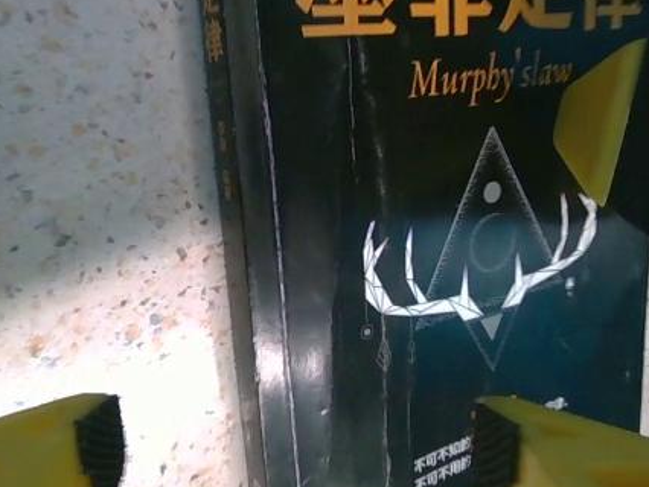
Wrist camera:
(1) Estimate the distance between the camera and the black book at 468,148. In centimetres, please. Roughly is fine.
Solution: Close to 15 cm.
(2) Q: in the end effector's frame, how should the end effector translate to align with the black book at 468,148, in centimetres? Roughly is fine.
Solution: Move the gripper 4 cm to the right and 2 cm up.
